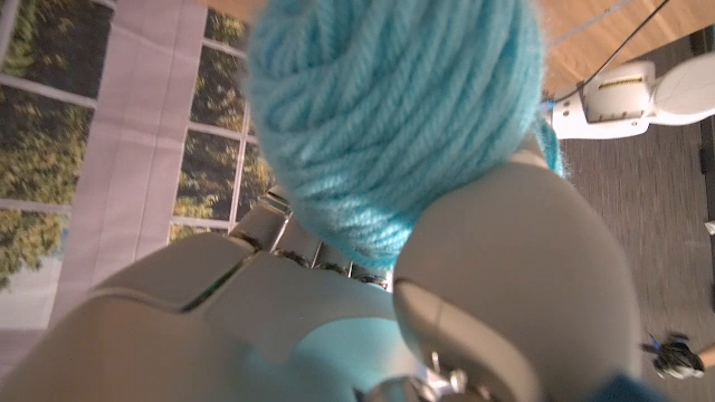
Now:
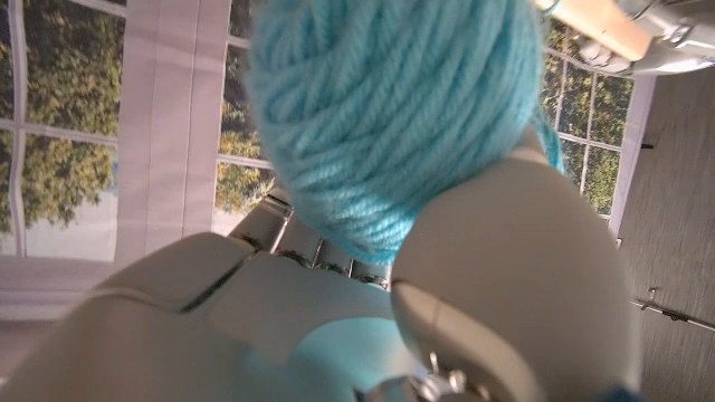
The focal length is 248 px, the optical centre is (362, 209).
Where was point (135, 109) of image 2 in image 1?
[94, 181]
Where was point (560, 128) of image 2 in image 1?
hidden
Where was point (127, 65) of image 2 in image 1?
[92, 144]
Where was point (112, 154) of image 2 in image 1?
[63, 221]
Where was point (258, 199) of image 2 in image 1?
hidden
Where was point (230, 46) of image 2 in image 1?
[189, 130]
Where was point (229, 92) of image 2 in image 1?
[186, 165]
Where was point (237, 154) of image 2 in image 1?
[190, 216]
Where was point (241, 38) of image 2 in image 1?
[200, 123]
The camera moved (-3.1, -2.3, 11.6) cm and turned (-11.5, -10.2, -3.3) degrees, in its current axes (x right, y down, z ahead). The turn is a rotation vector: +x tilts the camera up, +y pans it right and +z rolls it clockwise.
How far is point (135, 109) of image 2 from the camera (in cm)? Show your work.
Same point in image 1: (94, 181)
Lens distortion: small, but non-square pixels can throw off triangulation
Estimated depth ≈ 42.9 cm
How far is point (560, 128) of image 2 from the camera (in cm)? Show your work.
Same point in image 1: hidden, so can't triangulate
Estimated depth ≈ 71.3 cm
